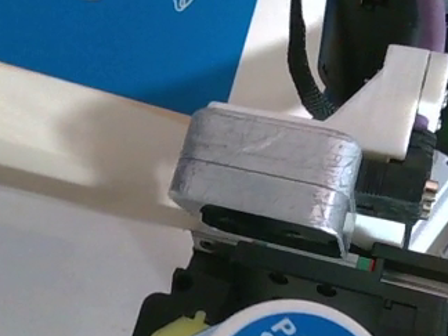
How far does pixel (170, 323) lie from the point of view of this shot?
[A] 33.2 cm
[B] 16.6 cm
[C] 23.4 cm
-> B
How far is pixel (373, 172) from me, looking through this camera?
[A] 17.5 cm
[B] 12.1 cm
-> B
Give me the depth of pixel (401, 157).
[A] 5.9 cm
[B] 11.8 cm
[C] 2.9 cm
-> B
Tell me the distance between pixel (170, 323) and pixel (401, 157).
[A] 77.8 cm
[B] 8.9 cm
[C] 37.7 cm
[D] 18.3 cm
-> B
Would pixel (24, 289) be farther from the viewpoint than pixel (274, 41)?
[A] No
[B] Yes
-> A
How far would I have to move to get from pixel (47, 81) to pixel (24, 289) in a straight line?
[A] 13.1 cm
[B] 26.7 cm
-> B
Pixel (47, 81) is how far from the camera?
[A] 69.4 cm
[B] 105.2 cm
-> A
